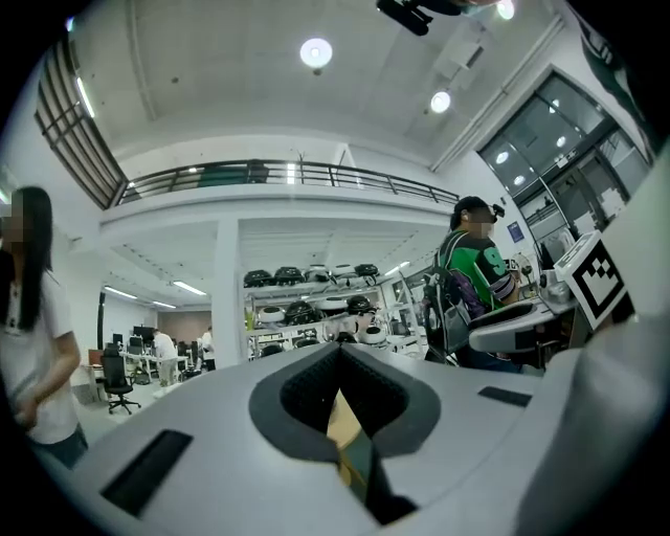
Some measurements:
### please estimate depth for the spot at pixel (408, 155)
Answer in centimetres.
365.3 centimetres.

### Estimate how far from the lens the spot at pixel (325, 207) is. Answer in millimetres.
1936 millimetres.

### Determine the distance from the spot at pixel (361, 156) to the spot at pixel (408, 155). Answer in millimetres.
1540 millimetres.

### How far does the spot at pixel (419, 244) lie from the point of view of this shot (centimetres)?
396.3 centimetres.

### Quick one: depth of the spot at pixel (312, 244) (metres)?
3.030 metres.

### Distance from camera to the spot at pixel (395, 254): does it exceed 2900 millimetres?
Yes.

